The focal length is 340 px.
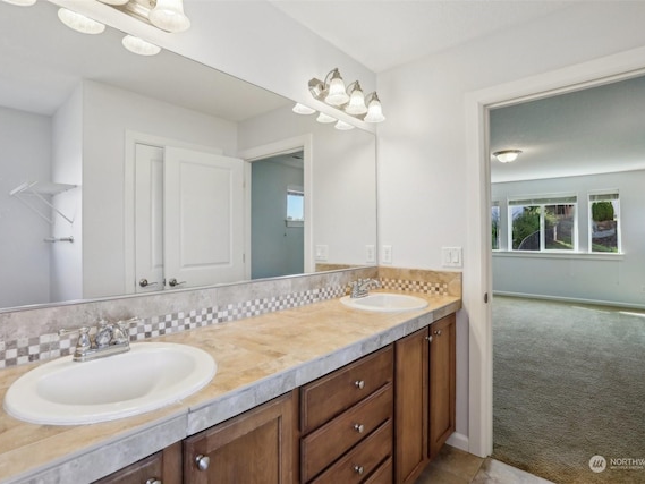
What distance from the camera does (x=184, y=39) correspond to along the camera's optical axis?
4.35ft

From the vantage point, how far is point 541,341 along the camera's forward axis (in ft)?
13.3

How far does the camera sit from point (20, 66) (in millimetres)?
976

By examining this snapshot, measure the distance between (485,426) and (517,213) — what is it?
6.45m

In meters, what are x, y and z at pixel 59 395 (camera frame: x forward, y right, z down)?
(0.86, -0.69, 0.40)

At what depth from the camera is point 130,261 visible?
1227 mm

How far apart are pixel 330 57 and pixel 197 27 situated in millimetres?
907

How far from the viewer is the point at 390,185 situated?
2.36 m

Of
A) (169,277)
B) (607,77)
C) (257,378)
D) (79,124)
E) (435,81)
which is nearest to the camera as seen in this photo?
(257,378)

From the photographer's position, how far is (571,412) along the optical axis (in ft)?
7.98

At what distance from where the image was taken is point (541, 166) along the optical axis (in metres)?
5.72

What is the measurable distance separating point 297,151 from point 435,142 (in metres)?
0.89

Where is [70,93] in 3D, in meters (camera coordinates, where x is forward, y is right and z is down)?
(1.07, -0.82, -0.48)

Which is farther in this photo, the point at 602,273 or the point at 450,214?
the point at 602,273

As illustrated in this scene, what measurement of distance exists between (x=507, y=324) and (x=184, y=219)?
487cm

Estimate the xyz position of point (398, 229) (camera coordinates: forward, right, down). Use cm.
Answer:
(232, 52, -9)

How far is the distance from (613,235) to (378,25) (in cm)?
675

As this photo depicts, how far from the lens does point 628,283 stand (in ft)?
20.0

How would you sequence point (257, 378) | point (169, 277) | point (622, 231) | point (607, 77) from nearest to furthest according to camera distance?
point (257, 378) → point (169, 277) → point (607, 77) → point (622, 231)

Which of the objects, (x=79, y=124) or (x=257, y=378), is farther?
(x=79, y=124)

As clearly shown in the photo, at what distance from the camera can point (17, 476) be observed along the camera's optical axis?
19.7 inches

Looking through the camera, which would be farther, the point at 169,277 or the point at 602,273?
the point at 602,273

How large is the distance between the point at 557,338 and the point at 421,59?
3800 millimetres
